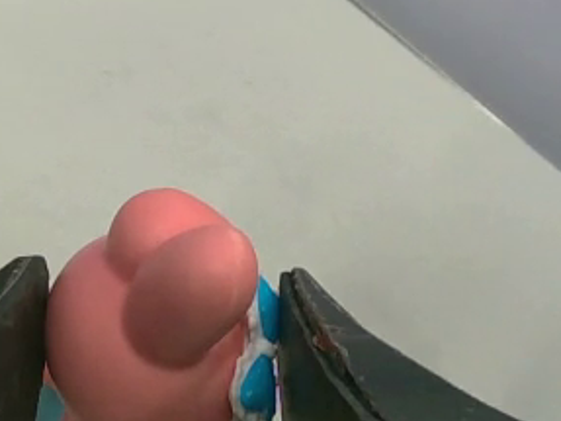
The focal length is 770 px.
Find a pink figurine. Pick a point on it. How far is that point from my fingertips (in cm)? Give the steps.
Where the fingertips would meet: at (159, 283), depth ≈ 14.9 cm
Pink figurine: at (147, 327), depth ≈ 12.2 cm
Forward = object depth - fingertip depth = 12.2 - 14.9 = -2.7 cm
Right of the fingertips ≈ -0.1 cm
Down from the fingertips ≈ 0.4 cm
Total distance = √(forward² + right² + down²) = √((-2.7)² + (-0.1)² + 0.4²) = 2.7 cm
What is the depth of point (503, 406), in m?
0.537
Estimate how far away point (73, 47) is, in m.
0.632
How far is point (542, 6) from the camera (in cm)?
69.1
